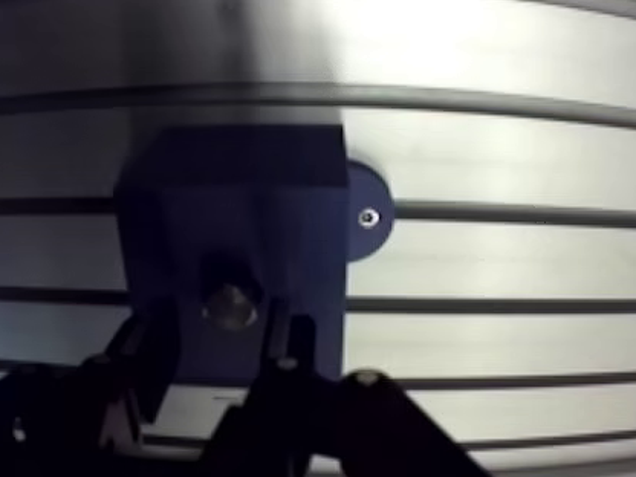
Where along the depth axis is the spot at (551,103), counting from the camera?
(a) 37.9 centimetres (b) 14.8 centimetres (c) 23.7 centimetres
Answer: (c)
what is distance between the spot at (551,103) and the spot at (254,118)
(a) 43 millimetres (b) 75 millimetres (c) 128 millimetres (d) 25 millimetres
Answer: (c)
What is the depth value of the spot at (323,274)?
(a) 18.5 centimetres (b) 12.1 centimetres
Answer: (a)
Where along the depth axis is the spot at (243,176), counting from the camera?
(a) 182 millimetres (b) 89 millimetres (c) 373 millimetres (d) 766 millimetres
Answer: (a)
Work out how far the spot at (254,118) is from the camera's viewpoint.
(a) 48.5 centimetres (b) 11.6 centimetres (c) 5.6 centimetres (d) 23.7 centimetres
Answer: (d)
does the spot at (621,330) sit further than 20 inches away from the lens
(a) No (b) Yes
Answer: (a)
